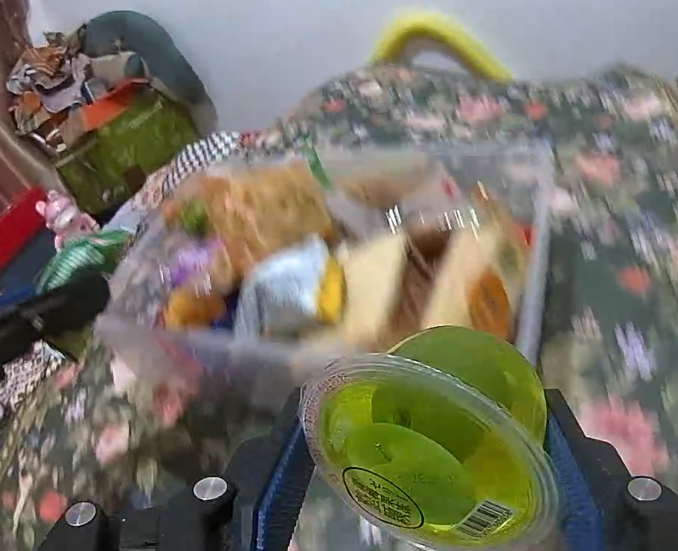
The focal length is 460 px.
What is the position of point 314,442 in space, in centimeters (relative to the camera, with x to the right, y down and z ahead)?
(-0.6, 3.8, 10.0)

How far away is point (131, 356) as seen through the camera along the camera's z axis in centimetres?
27.9

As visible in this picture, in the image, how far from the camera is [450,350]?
0.10 metres

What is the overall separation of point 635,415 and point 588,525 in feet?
0.49

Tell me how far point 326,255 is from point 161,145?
1637mm

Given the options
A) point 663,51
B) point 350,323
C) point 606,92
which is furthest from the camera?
point 663,51

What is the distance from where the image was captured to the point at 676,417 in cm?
16.4

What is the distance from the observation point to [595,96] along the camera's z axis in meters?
0.46

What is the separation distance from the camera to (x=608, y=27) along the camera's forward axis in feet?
3.42

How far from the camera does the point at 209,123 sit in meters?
1.80

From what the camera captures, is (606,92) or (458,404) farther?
(606,92)

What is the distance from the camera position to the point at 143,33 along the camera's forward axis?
145.2 centimetres

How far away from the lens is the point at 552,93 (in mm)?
506

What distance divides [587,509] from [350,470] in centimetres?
5.3

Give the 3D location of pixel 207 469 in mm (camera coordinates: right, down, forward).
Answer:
(-77, 105, 234)

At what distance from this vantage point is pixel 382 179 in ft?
0.83

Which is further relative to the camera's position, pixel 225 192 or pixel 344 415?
pixel 225 192

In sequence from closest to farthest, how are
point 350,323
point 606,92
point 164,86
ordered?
1. point 350,323
2. point 606,92
3. point 164,86

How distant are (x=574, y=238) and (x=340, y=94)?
45.0 cm

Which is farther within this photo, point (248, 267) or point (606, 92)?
point (606, 92)

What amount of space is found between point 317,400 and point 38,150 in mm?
2002

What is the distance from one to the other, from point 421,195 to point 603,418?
152 mm

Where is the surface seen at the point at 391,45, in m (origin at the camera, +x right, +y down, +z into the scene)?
(0.142, -0.734, 1.333)
